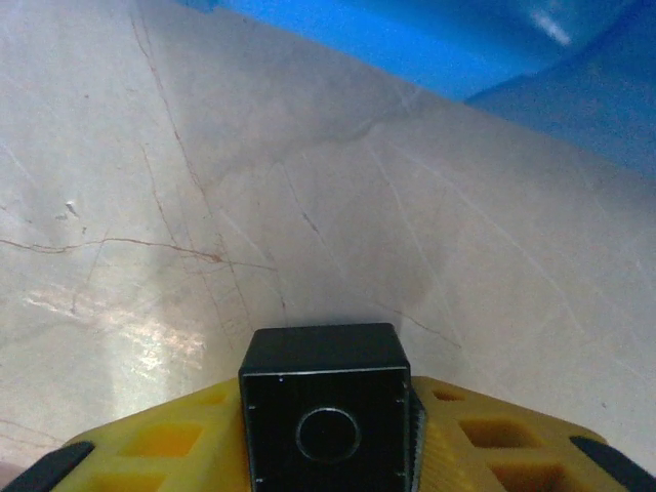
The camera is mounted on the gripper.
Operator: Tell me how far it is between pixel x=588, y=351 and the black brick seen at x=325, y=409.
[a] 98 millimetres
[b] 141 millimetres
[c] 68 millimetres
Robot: c
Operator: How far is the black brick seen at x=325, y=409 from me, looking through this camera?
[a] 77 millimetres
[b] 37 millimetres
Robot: a
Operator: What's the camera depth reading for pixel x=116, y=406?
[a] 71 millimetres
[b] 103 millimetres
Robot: b
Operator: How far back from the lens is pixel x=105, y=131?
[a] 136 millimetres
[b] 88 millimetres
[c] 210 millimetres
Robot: b
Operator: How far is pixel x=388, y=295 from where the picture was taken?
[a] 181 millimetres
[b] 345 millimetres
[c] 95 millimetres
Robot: c
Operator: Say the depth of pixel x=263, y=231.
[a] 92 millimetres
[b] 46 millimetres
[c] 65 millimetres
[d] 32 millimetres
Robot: a
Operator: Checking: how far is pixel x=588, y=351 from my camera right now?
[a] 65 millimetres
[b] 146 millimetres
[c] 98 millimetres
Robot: c
